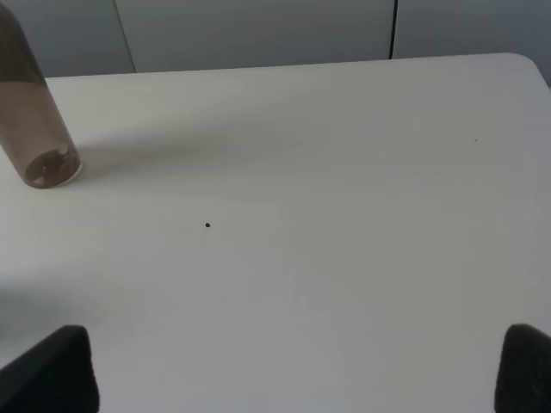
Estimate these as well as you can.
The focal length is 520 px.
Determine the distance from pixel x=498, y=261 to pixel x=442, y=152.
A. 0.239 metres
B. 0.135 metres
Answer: B. 0.135 metres
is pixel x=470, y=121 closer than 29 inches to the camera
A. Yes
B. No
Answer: A. Yes
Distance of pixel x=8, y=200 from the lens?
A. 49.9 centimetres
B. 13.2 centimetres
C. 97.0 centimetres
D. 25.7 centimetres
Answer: A. 49.9 centimetres
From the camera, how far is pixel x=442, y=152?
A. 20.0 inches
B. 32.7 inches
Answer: A. 20.0 inches
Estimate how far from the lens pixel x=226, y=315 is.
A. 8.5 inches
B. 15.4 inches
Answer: B. 15.4 inches
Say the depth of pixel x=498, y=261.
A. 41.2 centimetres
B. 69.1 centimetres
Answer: A. 41.2 centimetres
